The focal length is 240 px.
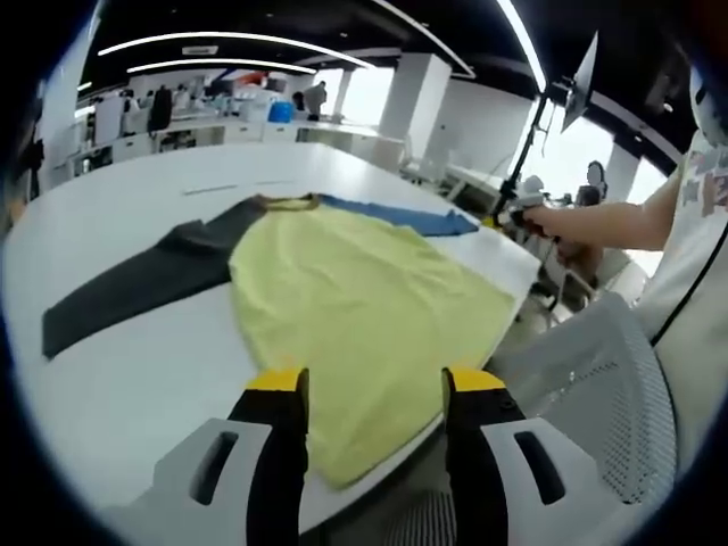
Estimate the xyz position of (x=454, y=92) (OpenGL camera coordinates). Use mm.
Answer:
(1718, 3716, -3966)

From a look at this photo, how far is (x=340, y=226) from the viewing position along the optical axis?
15.78 inches

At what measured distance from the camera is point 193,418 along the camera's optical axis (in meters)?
0.115

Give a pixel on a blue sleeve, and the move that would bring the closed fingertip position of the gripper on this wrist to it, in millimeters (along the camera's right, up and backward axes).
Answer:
[398, 214], offset (58, 168, -408)

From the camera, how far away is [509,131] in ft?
11.789

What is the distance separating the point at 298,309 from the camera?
0.765 feet

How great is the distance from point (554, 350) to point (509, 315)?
14.2 centimetres

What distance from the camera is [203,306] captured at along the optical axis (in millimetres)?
201

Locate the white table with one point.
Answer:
(114, 375)

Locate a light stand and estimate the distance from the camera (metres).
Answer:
(529, 148), 0.726 metres

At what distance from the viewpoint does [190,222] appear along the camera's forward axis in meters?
0.283

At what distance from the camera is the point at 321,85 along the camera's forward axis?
3769 millimetres

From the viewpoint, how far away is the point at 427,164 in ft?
12.344

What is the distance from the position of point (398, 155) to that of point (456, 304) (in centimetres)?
354.3

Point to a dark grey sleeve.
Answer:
(137, 291)

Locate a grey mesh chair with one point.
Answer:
(580, 387)

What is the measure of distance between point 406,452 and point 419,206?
584 millimetres

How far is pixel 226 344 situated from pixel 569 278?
179.1cm

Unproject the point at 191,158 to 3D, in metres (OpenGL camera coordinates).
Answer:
(-0.621, 0.368, -0.585)

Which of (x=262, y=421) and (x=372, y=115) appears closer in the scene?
(x=262, y=421)

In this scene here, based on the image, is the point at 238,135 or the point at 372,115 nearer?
the point at 238,135

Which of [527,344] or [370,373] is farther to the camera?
[527,344]
